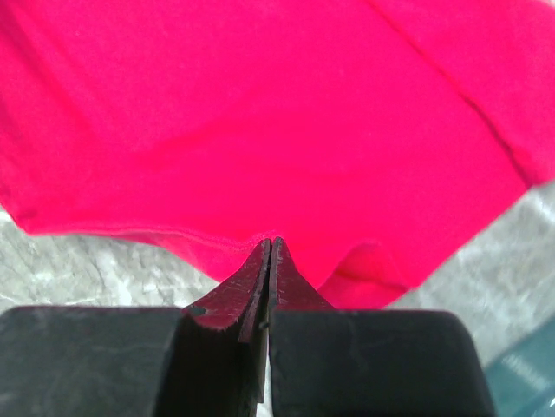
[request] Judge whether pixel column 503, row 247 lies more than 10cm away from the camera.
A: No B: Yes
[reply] B
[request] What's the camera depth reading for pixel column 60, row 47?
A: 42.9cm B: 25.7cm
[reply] B
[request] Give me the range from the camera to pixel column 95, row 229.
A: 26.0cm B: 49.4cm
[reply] A
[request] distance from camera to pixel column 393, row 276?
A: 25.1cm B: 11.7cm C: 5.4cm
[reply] A
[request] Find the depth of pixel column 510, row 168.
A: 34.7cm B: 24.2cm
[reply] B
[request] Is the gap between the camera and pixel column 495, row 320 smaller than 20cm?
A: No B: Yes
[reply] A
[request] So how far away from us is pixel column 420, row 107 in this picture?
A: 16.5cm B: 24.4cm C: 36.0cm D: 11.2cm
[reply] B
